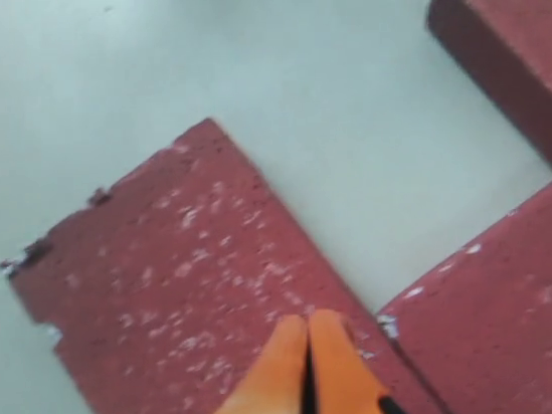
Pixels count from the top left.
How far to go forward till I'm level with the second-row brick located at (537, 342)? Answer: ~6.4 centimeters
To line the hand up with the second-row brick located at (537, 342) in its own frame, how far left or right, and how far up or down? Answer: 8.9 centimeters right, then 4.1 centimeters down
